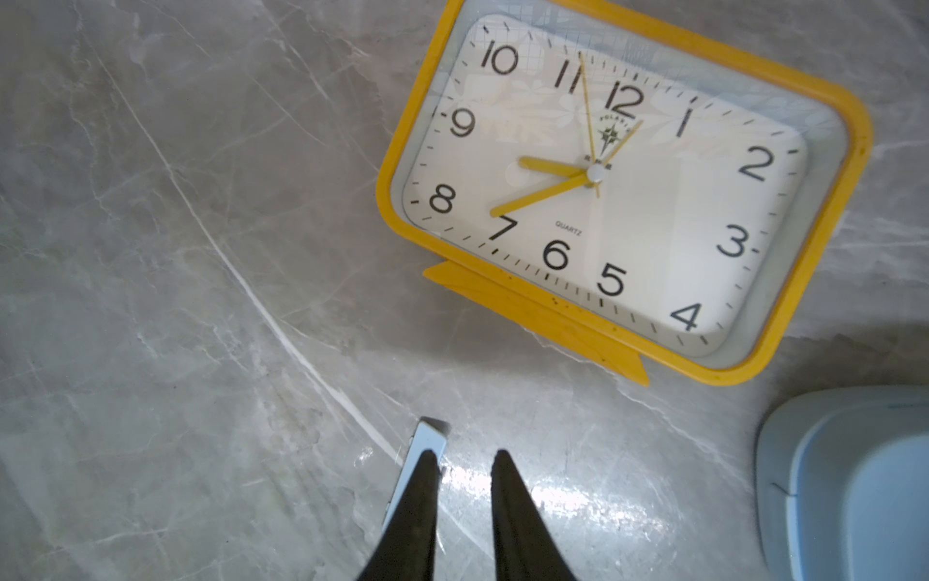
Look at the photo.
<question>Tell me how much farther the gripper must advance to line up with the pale blue cover at (427, 435). Give it in cm. No need to be exact.</question>
<answer>5</answer>
<question>does the gripper need to shift right to line up with the pale blue cover at (427, 435)</question>
<answer>No.</answer>
